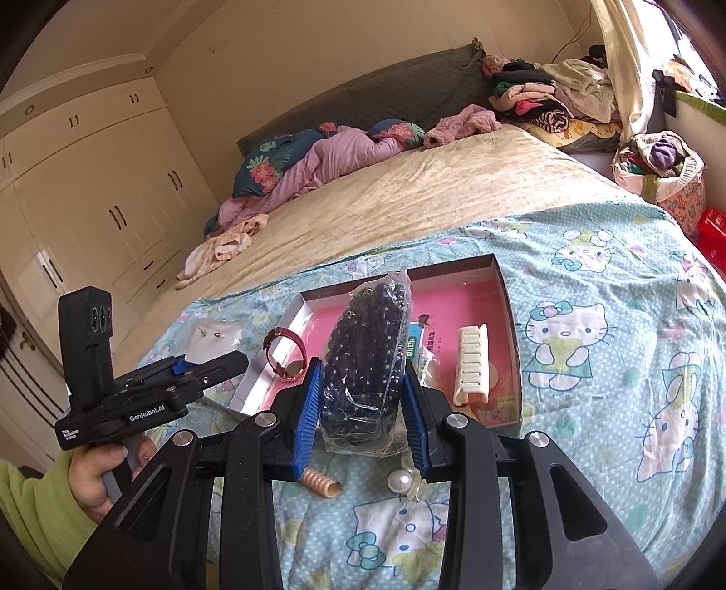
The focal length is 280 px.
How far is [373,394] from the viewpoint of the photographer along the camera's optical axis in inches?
3.99

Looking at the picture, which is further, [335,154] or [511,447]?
[335,154]

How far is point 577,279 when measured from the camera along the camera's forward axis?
0.258 meters

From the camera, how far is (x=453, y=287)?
35.2 centimetres

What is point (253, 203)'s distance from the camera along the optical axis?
145.0 cm

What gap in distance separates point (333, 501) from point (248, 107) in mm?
2749

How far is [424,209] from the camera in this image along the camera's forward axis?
61.5 centimetres

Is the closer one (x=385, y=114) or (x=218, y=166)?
(x=385, y=114)

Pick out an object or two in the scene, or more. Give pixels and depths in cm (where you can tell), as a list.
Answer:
- cartoon-cat bedsheet [613, 291]
- red-strapped wristwatch [286, 354]: 38.4 cm
- shallow open cardboard tray [511, 327]: 23.1 cm

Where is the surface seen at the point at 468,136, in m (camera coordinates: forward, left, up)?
(1.160, -0.543, 0.812)

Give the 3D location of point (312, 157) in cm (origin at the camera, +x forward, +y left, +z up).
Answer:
(142.0, 27.0, 79.2)

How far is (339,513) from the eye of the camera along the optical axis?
188 mm

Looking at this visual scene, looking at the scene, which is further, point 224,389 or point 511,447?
point 224,389

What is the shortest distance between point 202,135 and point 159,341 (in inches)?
99.94

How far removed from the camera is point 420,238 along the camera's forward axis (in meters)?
0.495

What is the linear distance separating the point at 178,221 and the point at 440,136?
7.753 ft

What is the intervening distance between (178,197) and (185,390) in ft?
9.281

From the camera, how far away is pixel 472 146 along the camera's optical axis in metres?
0.974
